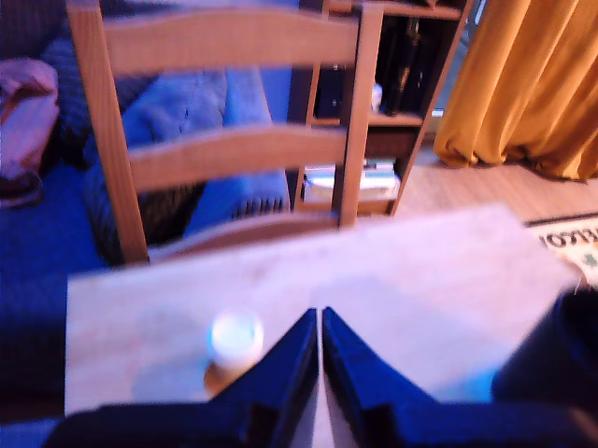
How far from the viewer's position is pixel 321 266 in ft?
1.275

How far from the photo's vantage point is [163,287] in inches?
13.93

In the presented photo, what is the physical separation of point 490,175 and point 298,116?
95.8cm

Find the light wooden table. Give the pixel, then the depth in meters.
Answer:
(411, 281), 0.386 meters

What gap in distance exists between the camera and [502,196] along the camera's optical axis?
67.08 inches

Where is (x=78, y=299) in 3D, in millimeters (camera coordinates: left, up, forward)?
(177, -57, 337)

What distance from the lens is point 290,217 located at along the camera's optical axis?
0.596m

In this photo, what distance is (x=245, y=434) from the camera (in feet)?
0.181

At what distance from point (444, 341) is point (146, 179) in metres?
0.354

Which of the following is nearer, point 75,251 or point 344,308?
point 344,308

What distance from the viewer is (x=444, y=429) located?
0.177 feet

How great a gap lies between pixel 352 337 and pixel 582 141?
6.570 ft

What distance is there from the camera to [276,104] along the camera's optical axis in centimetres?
144.1

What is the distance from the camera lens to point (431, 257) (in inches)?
16.23

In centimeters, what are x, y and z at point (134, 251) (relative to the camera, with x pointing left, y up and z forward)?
(20.6, -3.0, 51.8)

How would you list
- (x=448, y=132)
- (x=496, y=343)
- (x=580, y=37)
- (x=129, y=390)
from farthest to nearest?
1. (x=448, y=132)
2. (x=580, y=37)
3. (x=496, y=343)
4. (x=129, y=390)

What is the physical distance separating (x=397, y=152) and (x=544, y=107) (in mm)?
724

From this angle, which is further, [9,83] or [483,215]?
[9,83]

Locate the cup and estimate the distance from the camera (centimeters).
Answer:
(560, 358), 24.1 centimeters

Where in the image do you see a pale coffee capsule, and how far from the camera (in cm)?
[235, 337], 27.7 cm
